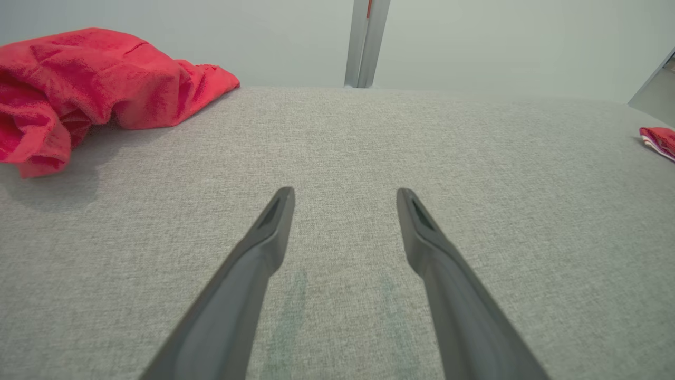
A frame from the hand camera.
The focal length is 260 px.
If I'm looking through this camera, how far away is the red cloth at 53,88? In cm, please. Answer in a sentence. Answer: Seen from the camera, the red cloth at 53,88 lies at a depth of 14.6 centimeters.
